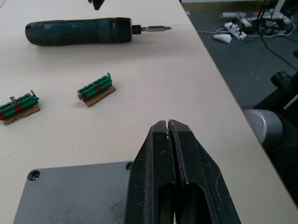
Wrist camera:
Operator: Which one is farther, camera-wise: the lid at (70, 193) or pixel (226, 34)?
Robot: pixel (226, 34)
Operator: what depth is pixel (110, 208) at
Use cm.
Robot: 11.2 centimeters
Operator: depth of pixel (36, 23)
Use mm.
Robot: 287 millimeters
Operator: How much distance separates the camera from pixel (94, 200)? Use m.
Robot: 0.115 meters
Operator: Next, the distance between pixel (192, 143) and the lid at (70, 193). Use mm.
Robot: 91 millimeters
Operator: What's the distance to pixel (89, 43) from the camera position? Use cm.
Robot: 31.6 centimeters
